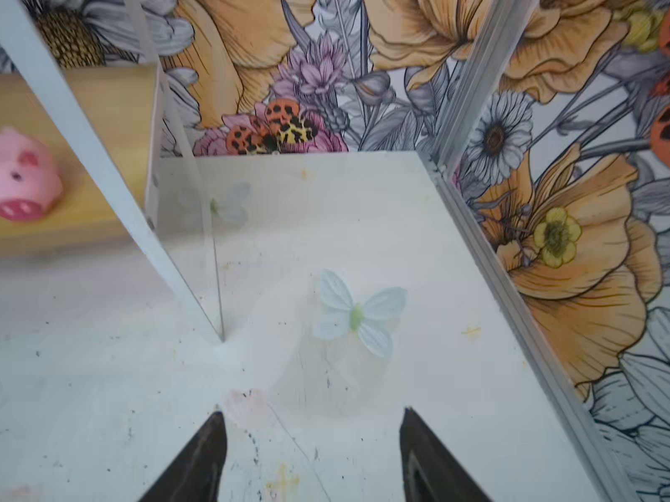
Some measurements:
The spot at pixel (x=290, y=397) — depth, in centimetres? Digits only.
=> 25.0
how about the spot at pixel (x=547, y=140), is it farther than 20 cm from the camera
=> yes
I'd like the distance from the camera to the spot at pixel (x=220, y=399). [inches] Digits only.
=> 9.5
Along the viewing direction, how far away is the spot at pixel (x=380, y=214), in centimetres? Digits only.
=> 40.7
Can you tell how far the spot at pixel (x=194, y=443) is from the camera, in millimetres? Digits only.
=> 72
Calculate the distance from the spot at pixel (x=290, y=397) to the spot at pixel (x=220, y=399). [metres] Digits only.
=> 0.063
